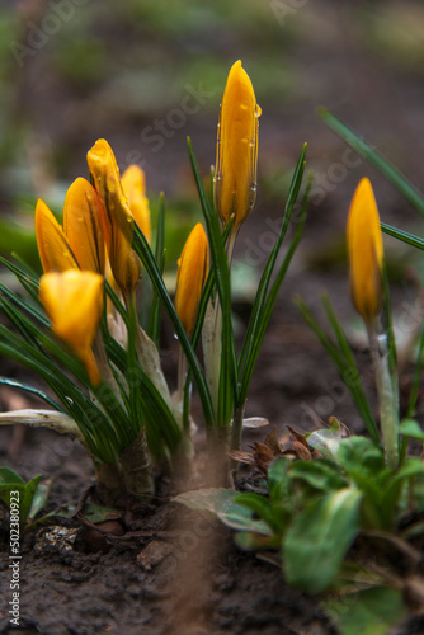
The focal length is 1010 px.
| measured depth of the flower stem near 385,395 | 25.1 centimetres. |
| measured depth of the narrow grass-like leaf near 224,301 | 25.0 centimetres. |
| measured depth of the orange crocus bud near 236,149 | 25.6 centimetres. |
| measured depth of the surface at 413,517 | 23.9 centimetres. |
